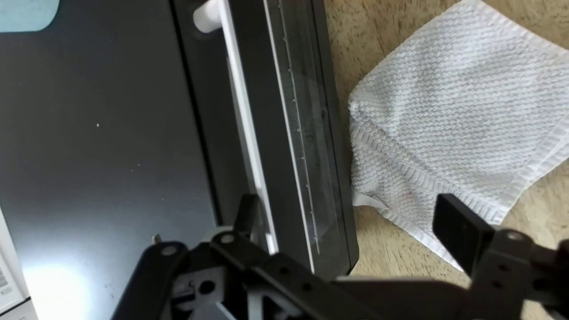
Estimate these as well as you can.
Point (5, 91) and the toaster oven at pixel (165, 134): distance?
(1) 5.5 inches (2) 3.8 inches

1

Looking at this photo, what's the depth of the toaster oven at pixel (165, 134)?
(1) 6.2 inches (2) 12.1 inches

1

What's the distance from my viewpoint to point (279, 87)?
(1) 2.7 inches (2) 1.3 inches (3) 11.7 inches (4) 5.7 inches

4

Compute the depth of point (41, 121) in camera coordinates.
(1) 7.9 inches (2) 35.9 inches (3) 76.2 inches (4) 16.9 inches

1

